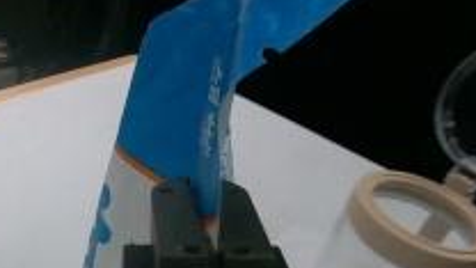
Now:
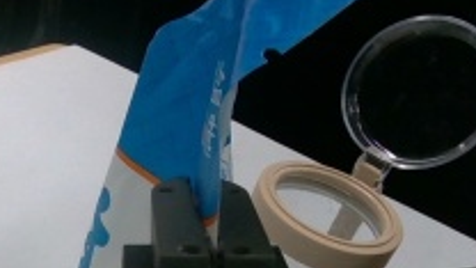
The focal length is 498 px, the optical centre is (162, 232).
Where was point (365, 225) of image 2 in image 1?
[454, 232]
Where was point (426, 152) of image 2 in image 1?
out of view
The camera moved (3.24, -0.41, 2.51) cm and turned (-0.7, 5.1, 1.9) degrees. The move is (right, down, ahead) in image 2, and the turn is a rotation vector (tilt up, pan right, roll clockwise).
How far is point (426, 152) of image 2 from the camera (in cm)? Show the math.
In image 1: out of view, so can't triangulate
Depth ≈ 27.9 cm
